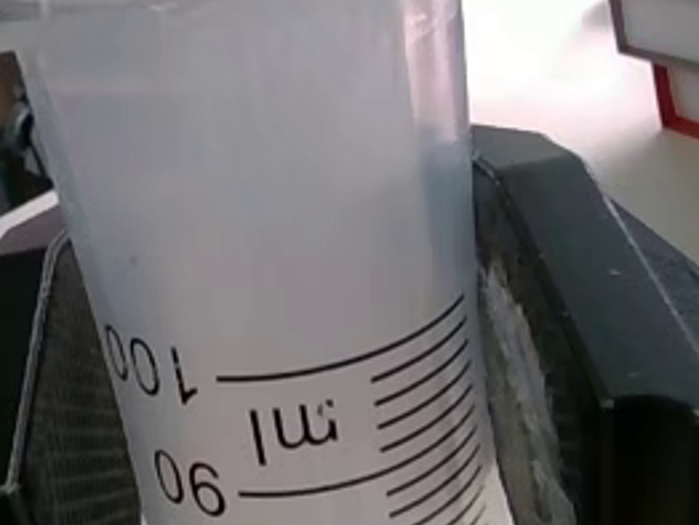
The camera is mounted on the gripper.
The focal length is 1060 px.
pixel of the syringe barrel: <262, 267>
the surface at <649, 131> depth (from camera): 519 millimetres
the surface at <396, 289> camera depth: 78 millimetres
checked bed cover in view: no
